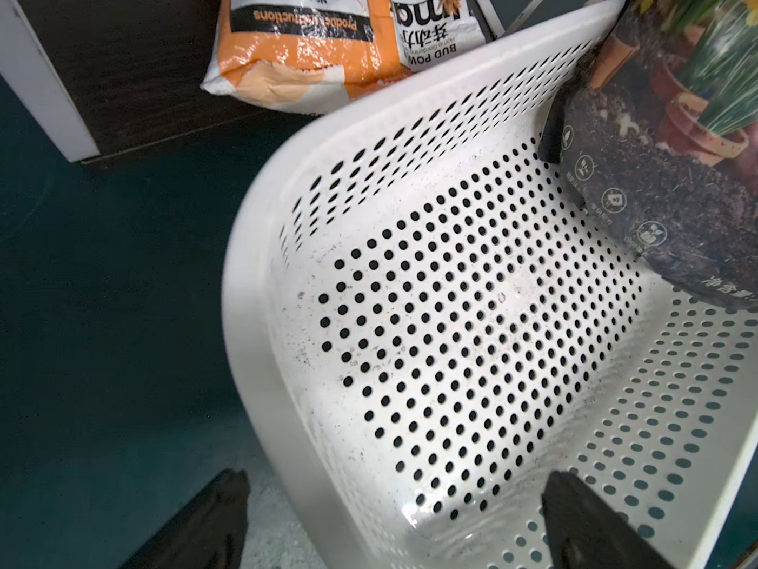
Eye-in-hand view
Ignoring sideways offset, the white perforated basket at (x=246, y=310) is ahead of the fingertips along the gripper's axis by 29 mm.
Taken left-right from the claw, the white perforated basket at (x=246, y=310) is located 43 mm to the left.
To line up on the white perforated basket at (x=246, y=310), the camera view shows the gripper should go up.
